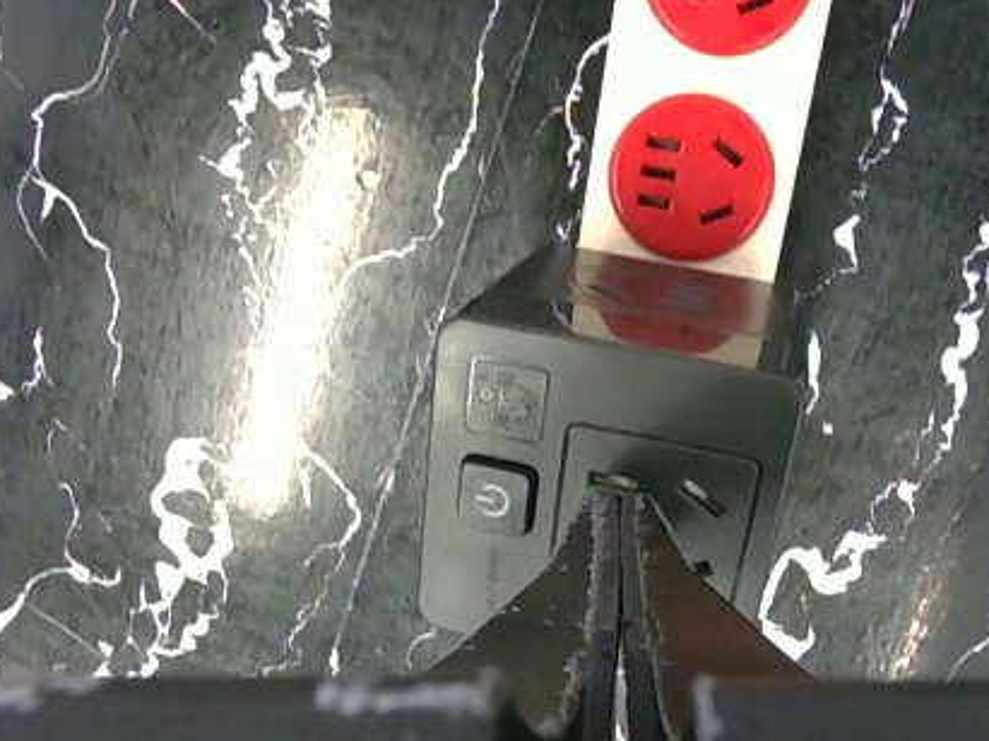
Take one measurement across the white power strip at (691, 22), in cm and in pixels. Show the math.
True span ≈ 4.5 cm
Opposite edges: (615, 10), (821, 45)
Apparent span = √((821 − 615)² + (45 − 10)²) = 209 px
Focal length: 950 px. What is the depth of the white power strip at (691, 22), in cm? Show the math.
Distance = focal length × true span ÷ apparent span = 950 × 4.5 ÷ 209 = 20.5 cm
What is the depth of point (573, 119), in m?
0.24
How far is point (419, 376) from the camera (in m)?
0.26
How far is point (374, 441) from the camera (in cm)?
26.3
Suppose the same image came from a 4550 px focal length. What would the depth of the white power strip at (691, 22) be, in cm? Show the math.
Distance = focal length × true span ÷ apparent span = 4550 × 4.5 ÷ 209 = 98.0 cm
